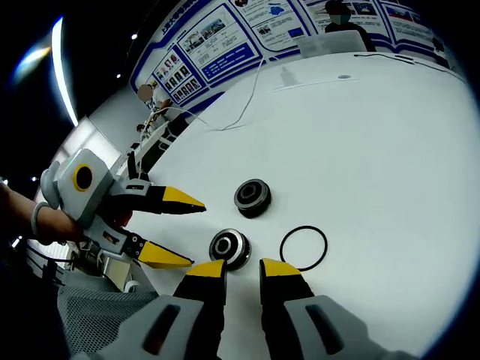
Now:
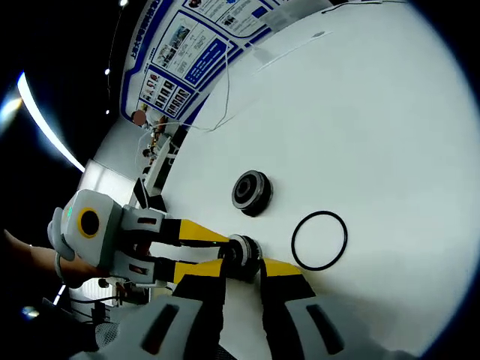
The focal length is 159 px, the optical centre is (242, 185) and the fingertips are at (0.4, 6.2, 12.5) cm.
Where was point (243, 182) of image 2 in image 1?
[249, 187]
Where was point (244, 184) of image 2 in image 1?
[250, 188]
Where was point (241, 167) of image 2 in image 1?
[244, 173]
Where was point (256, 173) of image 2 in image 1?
[262, 183]
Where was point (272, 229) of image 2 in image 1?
[264, 232]
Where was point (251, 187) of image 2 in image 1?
[256, 193]
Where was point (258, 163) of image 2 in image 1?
[262, 174]
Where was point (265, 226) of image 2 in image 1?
[258, 229]
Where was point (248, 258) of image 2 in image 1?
[240, 255]
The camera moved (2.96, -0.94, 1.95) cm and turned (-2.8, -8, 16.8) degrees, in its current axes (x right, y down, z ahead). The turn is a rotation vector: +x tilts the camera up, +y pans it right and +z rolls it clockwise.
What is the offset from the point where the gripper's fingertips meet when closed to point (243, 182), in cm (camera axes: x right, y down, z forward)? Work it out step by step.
In image 1: (249, 187)
Lens distortion: small
With the camera's turn undone = (249, 187) rotated by (2.8, 8, -16.8) degrees = (270, 174)
Shift in x = 270 − 243 = 27 px
Pixels from centre = 270 − 242 = 28 px
Depth = (focal length × move right − pixels from centre × move ahead) / shift = (159 × 2.96 − 28 × 1.95) / 27 = (470.64 − 54.6) / 27 = 416.04 / 27 = 15.4 cm
Right of the camera = (x − centre x) × depth / focal length = (243 − 242) × 15.4 / 159 = 0.1 cm
Down from the camera = (y − centre y) × depth / focal length = (182 − 185) × 15.4 / 159 = -0.3 cm
Offset = (right, down, depth) − fingertips = (0.1, -0.3, 15.4) − (0.4, 6.2, 12.5) = (-0.3, -6.5, 2.9) cm
Between the fingers? no
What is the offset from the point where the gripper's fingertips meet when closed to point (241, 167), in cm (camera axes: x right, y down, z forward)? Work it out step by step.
In image 1: (244, 173)
Lens distortion: small
With the camera's turn undone = (244, 173) rotated by (2.8, 8, -16.8) degrees = (261, 162)
Shift in x = 261 − 241 = 20 px
Pixels from centre = 261 − 242 = 19 px
Depth = (focal length × move right − pixels from centre × move ahead) / shift = (159 × 2.96 − 19 × 1.95) / 20 = (470.64 − 37.05) / 20 = 433.59 / 20 = 21.7 cm
Right of the camera ≈ -0.3 cm
Down from the camera ≈ -2.4 cm
Offset = (right, down, depth) − fingertips = (-0.3, -2.4, 21.7) − (0.4, 6.2, 12.5) = (-0.7, -8.6, 9.2) cm
Between the fingers? no
